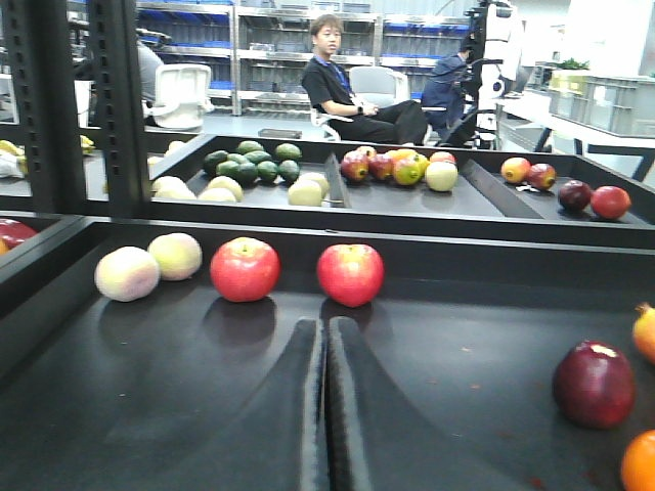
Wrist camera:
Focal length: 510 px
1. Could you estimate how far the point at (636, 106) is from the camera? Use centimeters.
196.9cm
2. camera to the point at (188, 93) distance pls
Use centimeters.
347.7cm
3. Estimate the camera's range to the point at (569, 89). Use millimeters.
2403mm
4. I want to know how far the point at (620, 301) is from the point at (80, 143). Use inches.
37.3in
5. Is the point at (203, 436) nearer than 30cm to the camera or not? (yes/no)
no
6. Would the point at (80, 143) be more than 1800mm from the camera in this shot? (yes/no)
no
